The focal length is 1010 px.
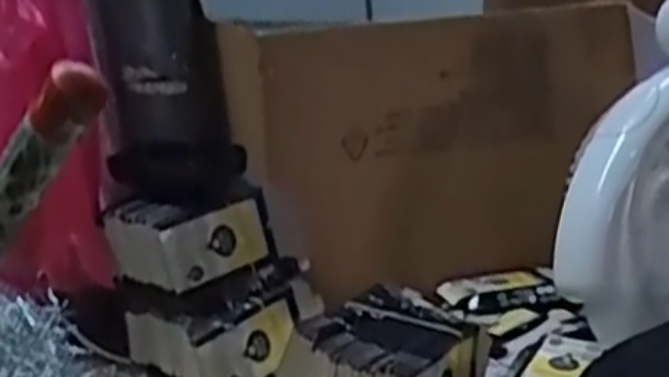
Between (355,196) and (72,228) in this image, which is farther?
(355,196)

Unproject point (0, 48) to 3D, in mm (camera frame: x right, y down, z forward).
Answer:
(-246, -102, 749)

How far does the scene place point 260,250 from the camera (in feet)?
2.451

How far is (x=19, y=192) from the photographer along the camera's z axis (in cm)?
46.4

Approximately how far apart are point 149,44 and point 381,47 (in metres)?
0.187

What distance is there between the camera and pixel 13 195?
1.524ft

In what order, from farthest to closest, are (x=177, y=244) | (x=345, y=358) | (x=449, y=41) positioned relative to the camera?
(x=449, y=41) → (x=177, y=244) → (x=345, y=358)

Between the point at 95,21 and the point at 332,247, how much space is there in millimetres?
313

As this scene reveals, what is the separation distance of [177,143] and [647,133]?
0.347 m

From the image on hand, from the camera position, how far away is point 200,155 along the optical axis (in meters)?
0.766

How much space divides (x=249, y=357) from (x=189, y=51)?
0.900 feet

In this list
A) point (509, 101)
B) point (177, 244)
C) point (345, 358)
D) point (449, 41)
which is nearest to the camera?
point (345, 358)

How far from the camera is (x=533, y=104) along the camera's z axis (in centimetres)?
92.8

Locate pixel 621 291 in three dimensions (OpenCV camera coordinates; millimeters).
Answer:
(188, 68, 663)

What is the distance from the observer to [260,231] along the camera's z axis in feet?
2.464

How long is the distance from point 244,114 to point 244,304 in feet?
0.676

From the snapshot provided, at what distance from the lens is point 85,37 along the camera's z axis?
2.543 feet

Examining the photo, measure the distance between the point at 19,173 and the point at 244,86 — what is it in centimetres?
42.1

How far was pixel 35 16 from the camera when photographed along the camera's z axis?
0.746 m

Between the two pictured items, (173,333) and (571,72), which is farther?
(571,72)

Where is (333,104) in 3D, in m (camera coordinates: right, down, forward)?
(-0.001, -0.071, 0.862)

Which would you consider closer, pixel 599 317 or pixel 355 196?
pixel 599 317

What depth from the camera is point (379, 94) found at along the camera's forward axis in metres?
0.836
